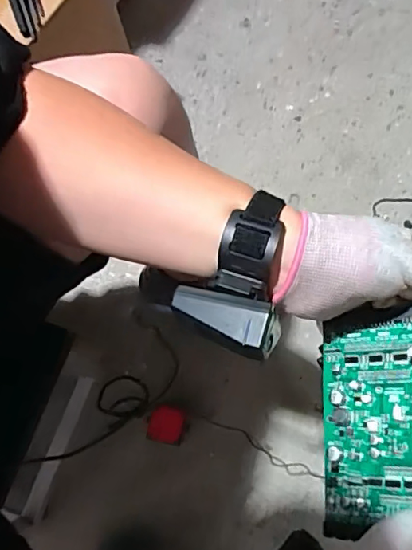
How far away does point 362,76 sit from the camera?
1014 mm

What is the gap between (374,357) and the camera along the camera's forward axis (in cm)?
37.5

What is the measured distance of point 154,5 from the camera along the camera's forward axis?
1070mm

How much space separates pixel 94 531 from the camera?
837 mm

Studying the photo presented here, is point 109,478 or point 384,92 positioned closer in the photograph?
point 109,478

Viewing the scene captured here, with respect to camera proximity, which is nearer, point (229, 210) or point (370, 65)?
point (229, 210)

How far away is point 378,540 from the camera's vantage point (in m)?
0.297

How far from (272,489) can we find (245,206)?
644 mm

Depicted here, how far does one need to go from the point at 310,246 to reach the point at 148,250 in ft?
0.349

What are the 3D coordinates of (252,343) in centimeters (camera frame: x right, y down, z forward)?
(2.8, 4.2, 31.5)

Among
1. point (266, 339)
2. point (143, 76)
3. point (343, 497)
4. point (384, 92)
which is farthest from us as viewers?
point (384, 92)

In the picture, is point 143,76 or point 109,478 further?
point 109,478

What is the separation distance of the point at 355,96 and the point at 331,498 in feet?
2.753

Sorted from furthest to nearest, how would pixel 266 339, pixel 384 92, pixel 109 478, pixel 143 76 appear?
1. pixel 384 92
2. pixel 109 478
3. pixel 143 76
4. pixel 266 339

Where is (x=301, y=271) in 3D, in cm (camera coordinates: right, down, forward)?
(6.1, -0.2, 32.6)

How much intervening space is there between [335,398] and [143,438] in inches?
22.53

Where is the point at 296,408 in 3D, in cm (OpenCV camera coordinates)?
(15.6, 22.9, 88.2)

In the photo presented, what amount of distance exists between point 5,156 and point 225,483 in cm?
68.0

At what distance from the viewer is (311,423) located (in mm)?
866

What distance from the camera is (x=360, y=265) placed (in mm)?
321

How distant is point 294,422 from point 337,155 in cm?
49.3

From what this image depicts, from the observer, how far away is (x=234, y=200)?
1.095 feet

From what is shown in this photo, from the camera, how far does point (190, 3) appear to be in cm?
108.0
